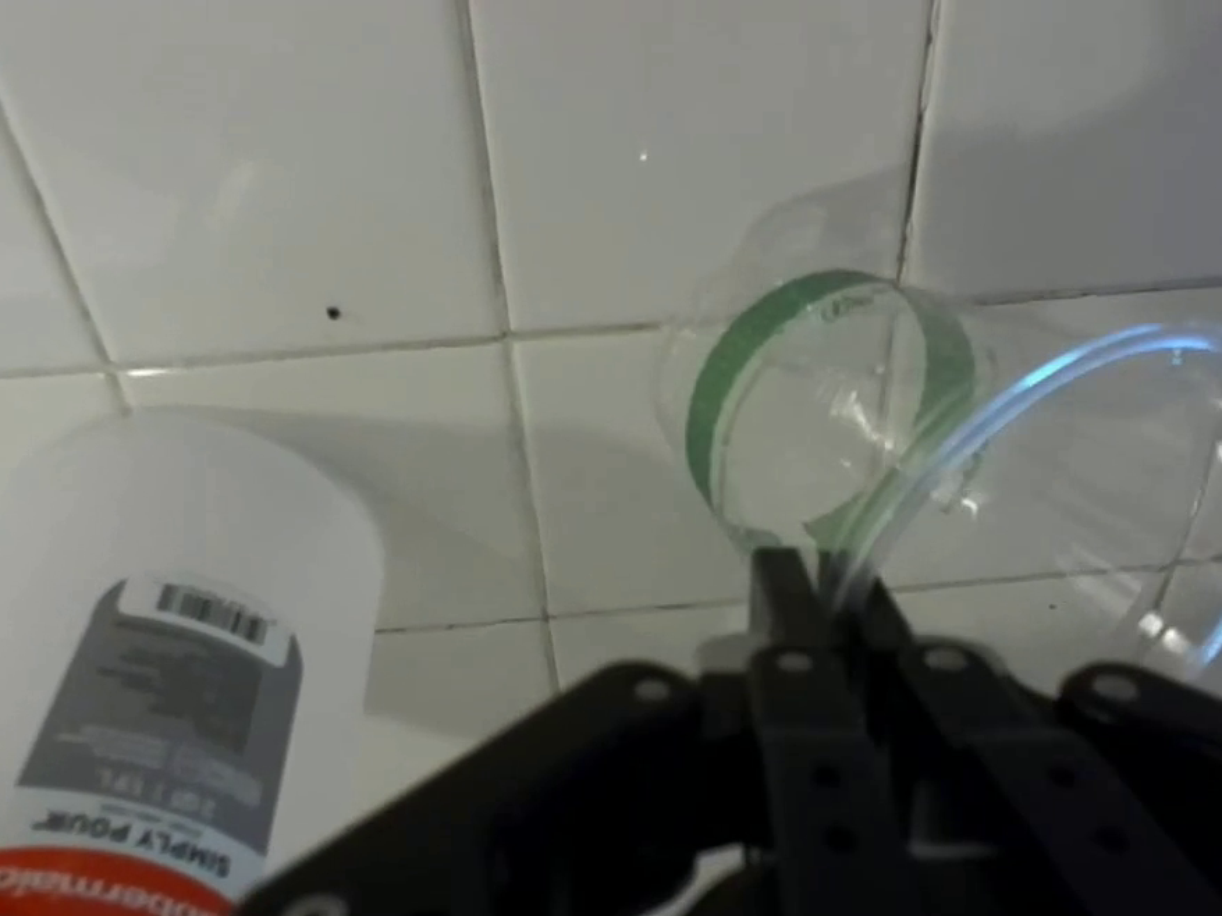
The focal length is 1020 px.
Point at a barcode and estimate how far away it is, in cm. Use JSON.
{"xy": [187, 603], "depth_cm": 23.7}
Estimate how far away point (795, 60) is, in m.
0.25
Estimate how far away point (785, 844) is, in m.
0.09
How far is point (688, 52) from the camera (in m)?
0.24
